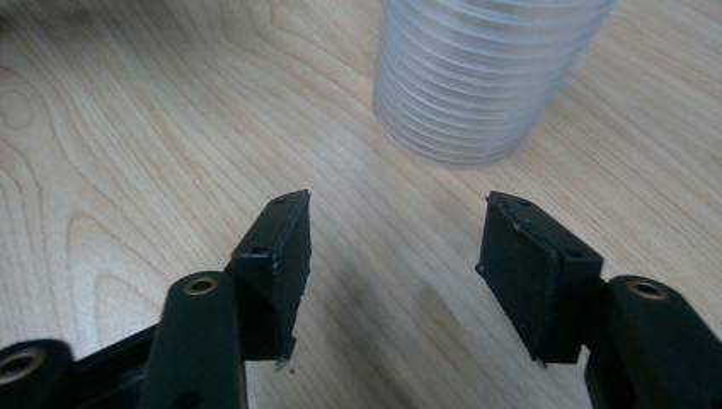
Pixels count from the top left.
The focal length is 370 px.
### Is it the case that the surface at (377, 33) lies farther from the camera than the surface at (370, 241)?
Yes

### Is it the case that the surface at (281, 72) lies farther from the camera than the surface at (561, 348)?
Yes

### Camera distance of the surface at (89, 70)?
Around 16.8 cm.

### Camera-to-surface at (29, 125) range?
15.1 cm.

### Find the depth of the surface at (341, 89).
Estimated at 17.1 cm.

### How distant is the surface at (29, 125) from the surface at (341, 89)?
Around 13.0 cm, point to point.

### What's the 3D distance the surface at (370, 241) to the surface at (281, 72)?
Just about 9.5 cm.

